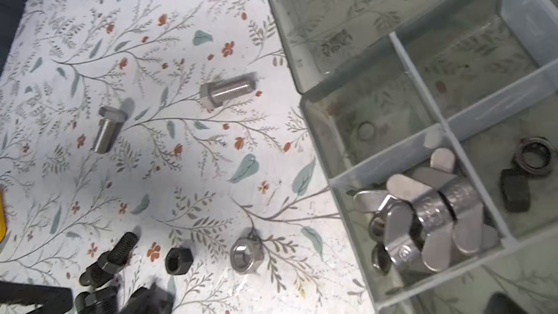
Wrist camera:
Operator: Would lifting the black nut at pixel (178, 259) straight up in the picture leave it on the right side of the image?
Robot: no
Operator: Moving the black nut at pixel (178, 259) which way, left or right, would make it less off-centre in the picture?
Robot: right
